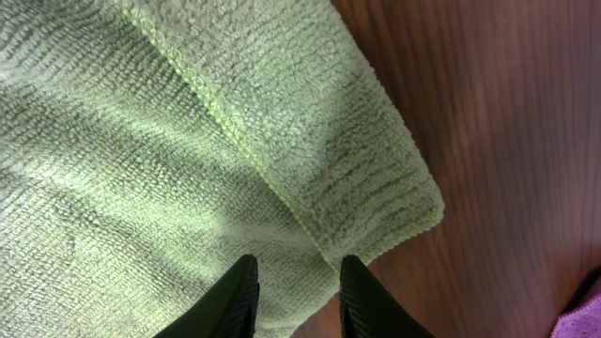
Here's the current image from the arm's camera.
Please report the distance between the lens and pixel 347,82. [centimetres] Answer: 10.3
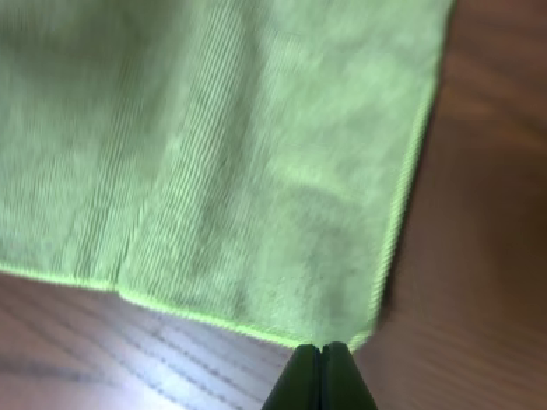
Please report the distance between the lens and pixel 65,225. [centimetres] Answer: 24.0
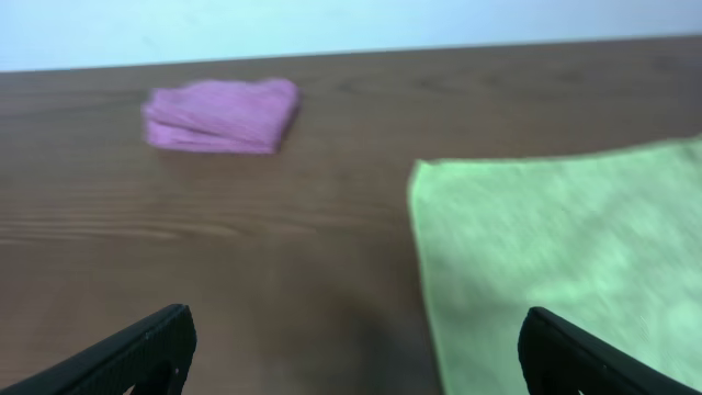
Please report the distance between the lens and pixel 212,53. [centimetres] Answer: 58.1
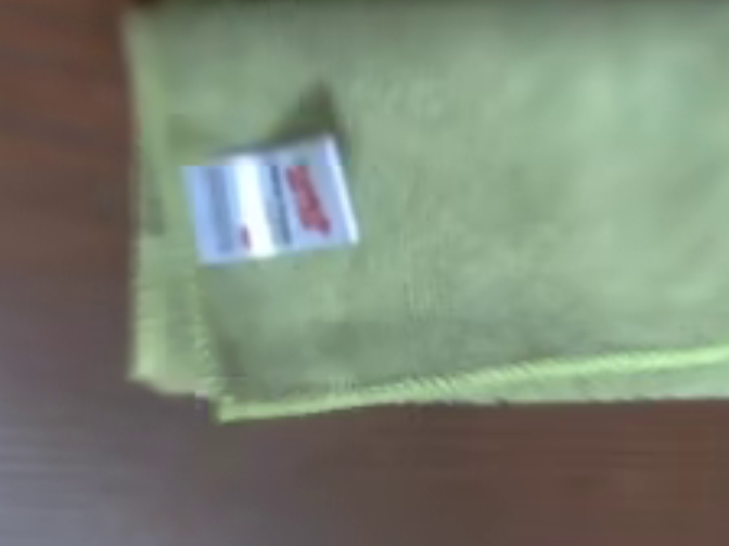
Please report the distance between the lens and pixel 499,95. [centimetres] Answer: 24.3
